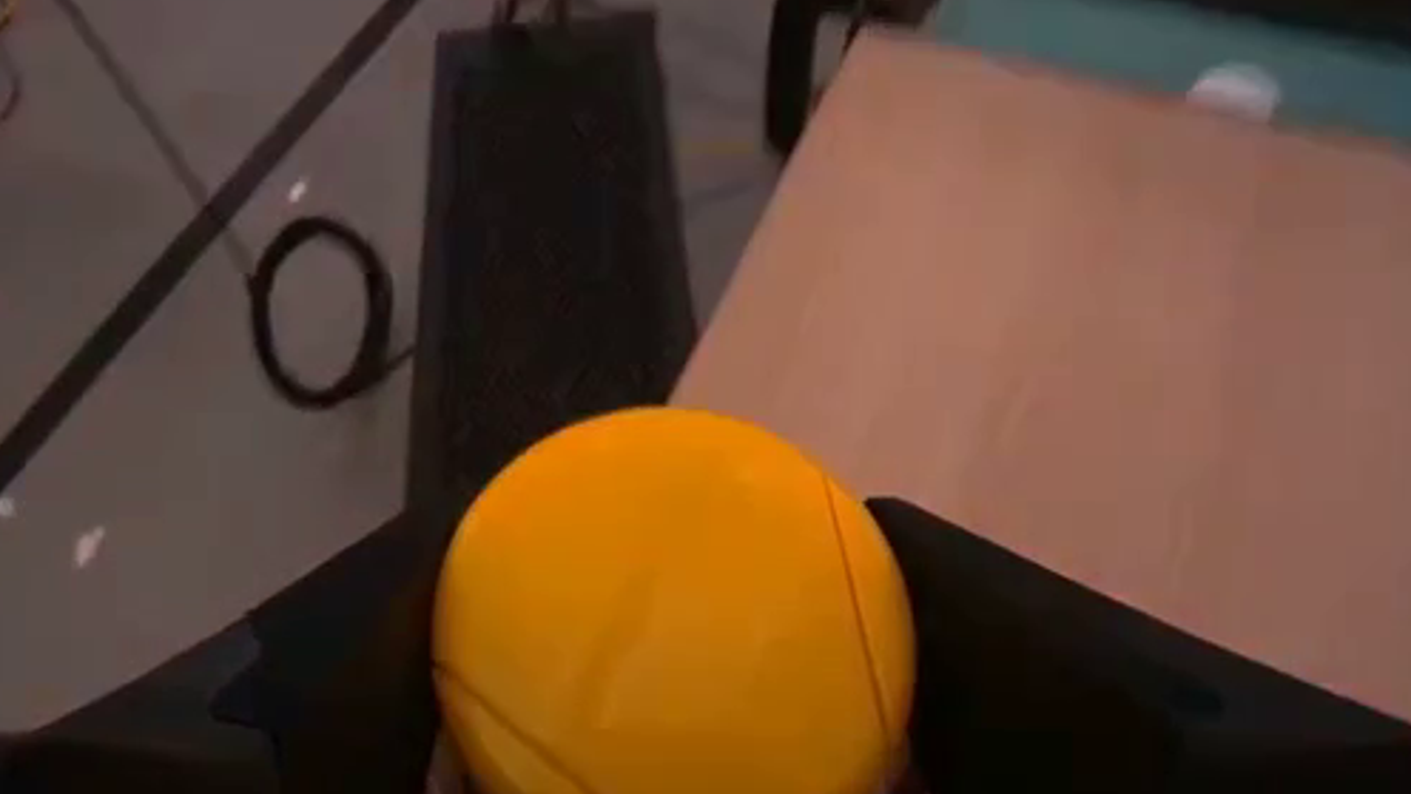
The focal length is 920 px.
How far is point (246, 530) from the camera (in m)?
1.422
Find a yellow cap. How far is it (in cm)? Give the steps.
Location: (675, 627)
Edges: (433, 647), (911, 647)
Size in the image = 911 - 433 = 478 px
Real size ~ 4.5 cm
Distance = focal length * real size / size in the image = 920 * 4.5 / 478 = 8.7 cm
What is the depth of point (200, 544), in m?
1.419
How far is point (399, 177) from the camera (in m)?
1.790
